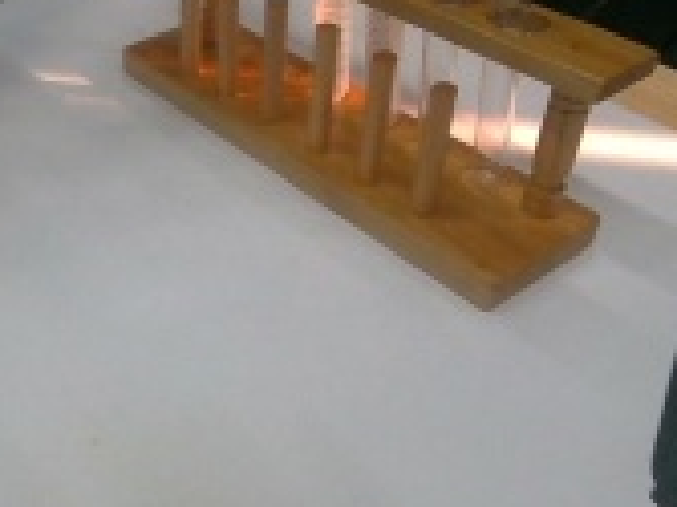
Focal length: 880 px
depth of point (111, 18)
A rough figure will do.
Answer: The depth of point (111, 18) is 52 cm.
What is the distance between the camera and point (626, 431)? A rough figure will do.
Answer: Seen from the camera, point (626, 431) lies at a depth of 31 cm.
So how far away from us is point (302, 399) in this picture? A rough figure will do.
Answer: Point (302, 399) appears at a camera distance of 30 cm.
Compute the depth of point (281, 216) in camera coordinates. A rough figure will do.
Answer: The estimated depth of point (281, 216) from the camera is 38 cm.
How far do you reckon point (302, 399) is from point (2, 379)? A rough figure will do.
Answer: Measured point to point, point (302, 399) and point (2, 379) are 10 cm apart.
